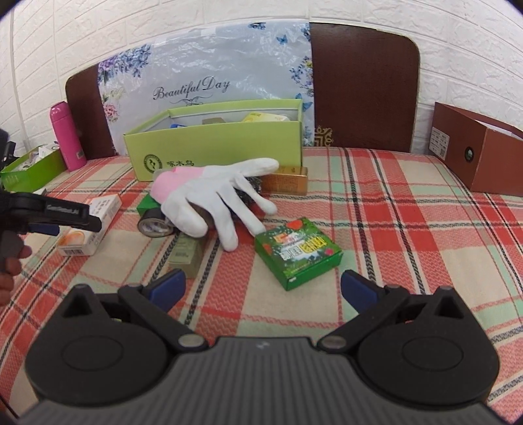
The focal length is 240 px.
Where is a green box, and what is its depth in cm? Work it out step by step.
Pixel: (296, 251)
Edge pixels: (267, 265), (326, 236)
Apparent size = √((326 − 267)² + (265 − 236)²) = 66 px
Physical size ≈ 6.2 cm
Depth = focal length × physical size ÷ apparent size = 240 × 6.2 ÷ 66 = 22.5 cm
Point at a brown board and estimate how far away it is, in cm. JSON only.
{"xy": [365, 70], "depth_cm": 35.9}
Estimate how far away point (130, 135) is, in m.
0.33
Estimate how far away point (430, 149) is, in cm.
41.4
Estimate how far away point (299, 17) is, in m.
0.34
